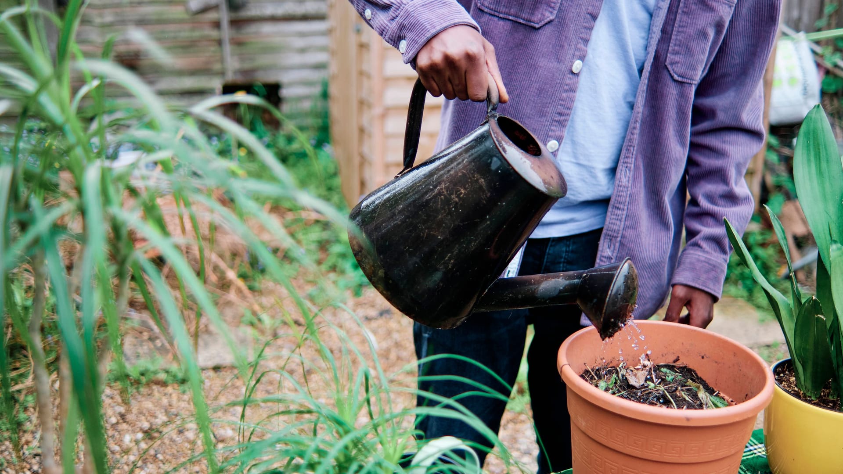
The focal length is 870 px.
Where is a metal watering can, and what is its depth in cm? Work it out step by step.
Pixel: (475, 229)
Edges: (377, 189), (635, 298)
Size in the image = √((635 − 377)² + (298 − 189)²) = 280 px
Actual size ≈ 31.7 cm
Distance from the camera = focal length × actual size ÷ size in the image = 870 × 31.7 ÷ 280 = 98.5 cm
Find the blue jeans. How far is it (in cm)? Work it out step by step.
Pixel: (506, 357)
Edges: (469, 440), (577, 235)
Size in the image = √((577 − 469)² + (440 − 235)²) = 232 px
Actual size ≈ 34.9 cm
Distance from the camera = focal length × actual size ÷ size in the image = 870 × 34.9 ÷ 232 = 130.9 cm
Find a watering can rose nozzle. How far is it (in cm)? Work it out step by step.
Pixel: (571, 289)
Edges: (483, 295), (636, 293)
Size in the image = √((636 − 483)² + (295 − 293)²) = 153 px
Actual size ≈ 16.9 cm
Distance from the camera = focal length × actual size ÷ size in the image = 870 × 16.9 ÷ 153 = 96.1 cm
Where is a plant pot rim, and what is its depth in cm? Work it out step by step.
Pixel: (659, 411)
Edges: (561, 375), (770, 399)
Size in the image = √((770 − 561)² + (399 − 375)²) = 210 px
Actual size ≈ 22.3 cm
Distance from the camera = focal length × actual size ÷ size in the image = 870 × 22.3 ÷ 210 = 92.4 cm
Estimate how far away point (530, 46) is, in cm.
121.4
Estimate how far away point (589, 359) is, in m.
1.08
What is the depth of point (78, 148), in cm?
82.6
